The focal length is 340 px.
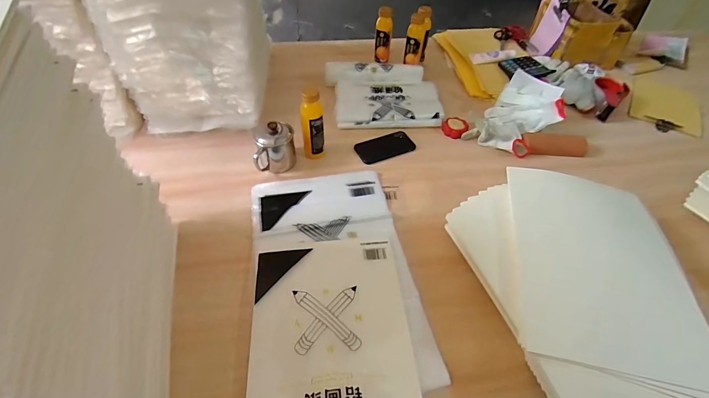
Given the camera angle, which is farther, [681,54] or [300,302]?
[681,54]

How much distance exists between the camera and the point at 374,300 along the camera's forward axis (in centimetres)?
59.2

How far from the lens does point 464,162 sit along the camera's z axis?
0.85 meters

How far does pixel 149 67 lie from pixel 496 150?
2.677 ft

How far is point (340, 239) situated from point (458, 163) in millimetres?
379

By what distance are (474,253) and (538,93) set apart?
539 mm

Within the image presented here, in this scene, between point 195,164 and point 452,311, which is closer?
point 452,311

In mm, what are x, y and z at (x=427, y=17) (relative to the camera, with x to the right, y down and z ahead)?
(211, -525, 981)

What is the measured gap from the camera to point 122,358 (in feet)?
1.25

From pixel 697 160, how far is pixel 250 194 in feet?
3.44

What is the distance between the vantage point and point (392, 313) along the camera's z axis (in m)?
0.58

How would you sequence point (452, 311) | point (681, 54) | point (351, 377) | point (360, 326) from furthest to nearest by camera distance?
1. point (681, 54)
2. point (452, 311)
3. point (360, 326)
4. point (351, 377)

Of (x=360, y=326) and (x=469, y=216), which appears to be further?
(x=469, y=216)

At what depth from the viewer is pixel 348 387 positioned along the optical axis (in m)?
0.49

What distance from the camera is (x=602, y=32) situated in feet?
3.31

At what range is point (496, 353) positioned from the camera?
0.58 m

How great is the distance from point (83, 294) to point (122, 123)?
2.039 feet

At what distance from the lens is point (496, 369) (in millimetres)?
565

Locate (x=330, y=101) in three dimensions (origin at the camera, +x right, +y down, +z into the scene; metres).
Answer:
(-0.075, -0.298, 1.036)

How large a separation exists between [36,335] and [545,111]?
0.98m

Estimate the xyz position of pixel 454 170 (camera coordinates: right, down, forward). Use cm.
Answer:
(24.9, -7.2, 84.2)

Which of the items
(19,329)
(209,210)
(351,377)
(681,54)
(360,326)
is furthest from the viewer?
(681,54)

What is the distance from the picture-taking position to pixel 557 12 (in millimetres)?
1051
